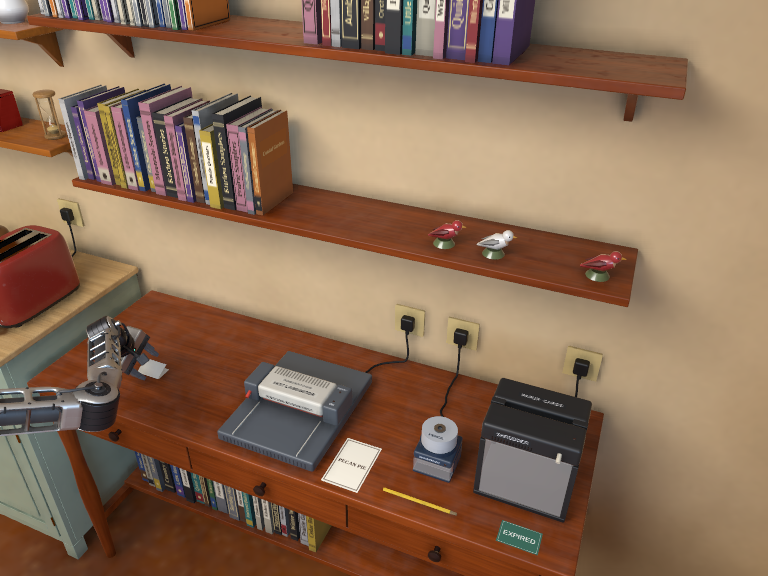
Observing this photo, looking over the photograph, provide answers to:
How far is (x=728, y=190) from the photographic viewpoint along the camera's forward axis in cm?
125.4

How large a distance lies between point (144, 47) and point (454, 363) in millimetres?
1163

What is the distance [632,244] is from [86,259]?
167.3cm

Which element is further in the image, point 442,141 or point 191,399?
point 191,399

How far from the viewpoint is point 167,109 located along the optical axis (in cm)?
150.0

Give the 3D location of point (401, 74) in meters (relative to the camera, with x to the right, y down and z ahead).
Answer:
(0.039, -0.470, 1.397)

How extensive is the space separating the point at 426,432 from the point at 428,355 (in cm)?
39.3

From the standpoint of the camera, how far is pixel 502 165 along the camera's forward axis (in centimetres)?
141.1

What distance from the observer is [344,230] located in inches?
56.61

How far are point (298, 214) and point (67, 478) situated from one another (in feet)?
3.948

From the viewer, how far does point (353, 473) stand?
144.6 cm

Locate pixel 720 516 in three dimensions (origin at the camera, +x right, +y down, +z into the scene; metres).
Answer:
(0.880, 0.598, 1.658)

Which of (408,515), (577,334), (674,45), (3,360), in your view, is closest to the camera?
(674,45)

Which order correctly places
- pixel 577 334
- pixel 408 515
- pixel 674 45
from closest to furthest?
pixel 674 45 → pixel 408 515 → pixel 577 334

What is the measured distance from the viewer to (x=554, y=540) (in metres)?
1.305

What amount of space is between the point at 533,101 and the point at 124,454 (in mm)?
1799

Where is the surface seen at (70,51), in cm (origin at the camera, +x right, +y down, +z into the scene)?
(-85.6, -64.5, 173.0)

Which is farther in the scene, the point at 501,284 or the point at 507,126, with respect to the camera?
the point at 501,284

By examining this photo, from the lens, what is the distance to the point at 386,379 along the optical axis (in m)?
1.720

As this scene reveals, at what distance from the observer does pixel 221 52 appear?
1547mm

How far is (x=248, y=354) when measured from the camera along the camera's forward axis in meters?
1.804

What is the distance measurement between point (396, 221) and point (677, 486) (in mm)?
1020
